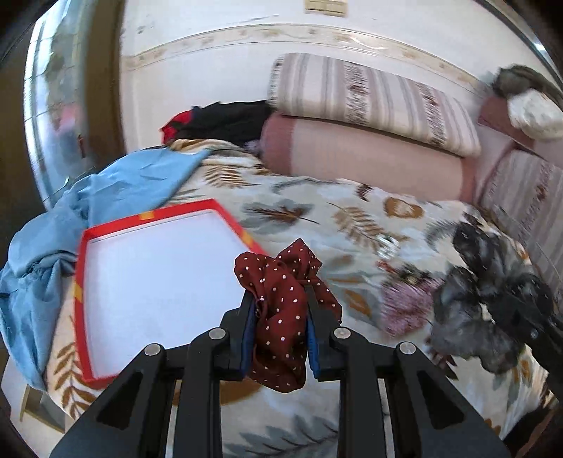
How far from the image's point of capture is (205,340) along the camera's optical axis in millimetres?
73

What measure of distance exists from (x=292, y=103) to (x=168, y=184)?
1.358 ft

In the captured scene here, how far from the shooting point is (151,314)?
212mm

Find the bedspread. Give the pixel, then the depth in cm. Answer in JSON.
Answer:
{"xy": [317, 211], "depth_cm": 44.8}

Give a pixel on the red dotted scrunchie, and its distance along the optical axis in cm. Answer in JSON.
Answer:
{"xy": [282, 299], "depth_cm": 10.3}

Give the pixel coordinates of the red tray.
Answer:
(82,268)

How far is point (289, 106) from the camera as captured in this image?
556 mm

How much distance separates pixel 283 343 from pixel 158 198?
46.2 centimetres

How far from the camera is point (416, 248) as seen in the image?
367 millimetres

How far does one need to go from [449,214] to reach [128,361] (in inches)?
30.80

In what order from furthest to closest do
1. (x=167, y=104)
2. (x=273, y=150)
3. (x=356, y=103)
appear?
1. (x=167, y=104)
2. (x=273, y=150)
3. (x=356, y=103)

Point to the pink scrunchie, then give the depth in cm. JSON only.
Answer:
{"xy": [404, 303], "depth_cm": 20.8}

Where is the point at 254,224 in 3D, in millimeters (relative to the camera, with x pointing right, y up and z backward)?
(-48, 20, -396)

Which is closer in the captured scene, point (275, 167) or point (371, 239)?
point (371, 239)

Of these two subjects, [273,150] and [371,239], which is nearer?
[371,239]

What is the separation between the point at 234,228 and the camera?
35.1cm

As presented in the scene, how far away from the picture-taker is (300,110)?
0.559 metres

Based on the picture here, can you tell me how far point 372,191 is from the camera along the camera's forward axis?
0.571m

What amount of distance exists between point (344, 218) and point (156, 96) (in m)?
1.127

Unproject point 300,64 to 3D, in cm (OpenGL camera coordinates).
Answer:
(6.6, 56.6, -54.7)

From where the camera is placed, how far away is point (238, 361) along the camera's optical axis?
68mm
